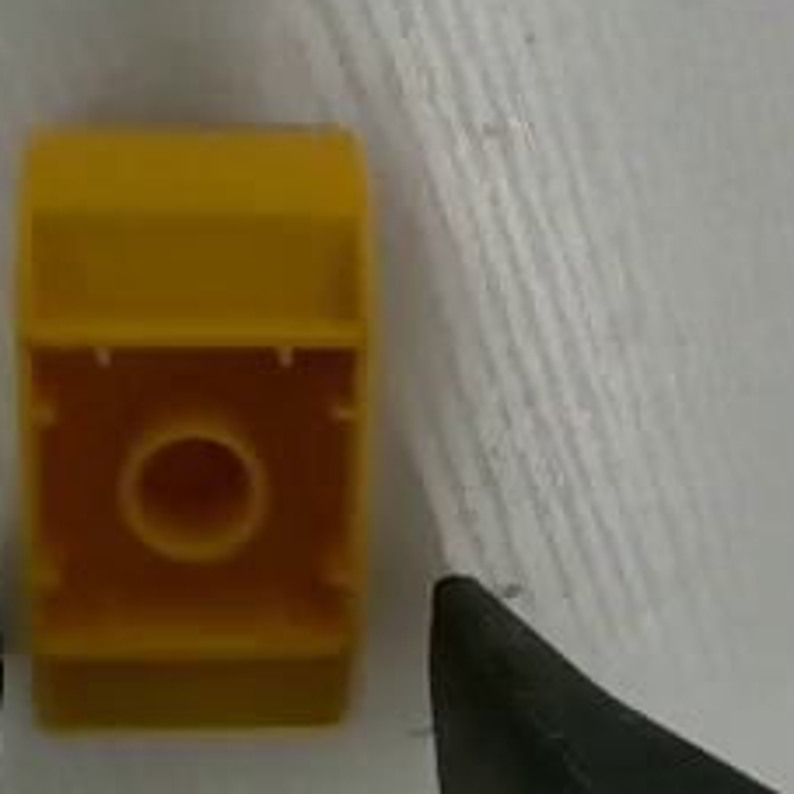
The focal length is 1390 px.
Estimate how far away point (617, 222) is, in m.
0.145
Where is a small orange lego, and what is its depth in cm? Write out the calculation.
Location: (197, 264)
Opposite edges: (195, 131), (195, 729)
Apparent size = 729 − 131 = 598 px
True size ≈ 5.8 cm
Depth = focal length × true size ÷ apparent size = 1390 × 5.8 ÷ 598 = 13.5 cm
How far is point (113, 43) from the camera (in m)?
0.137
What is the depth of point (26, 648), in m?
0.155
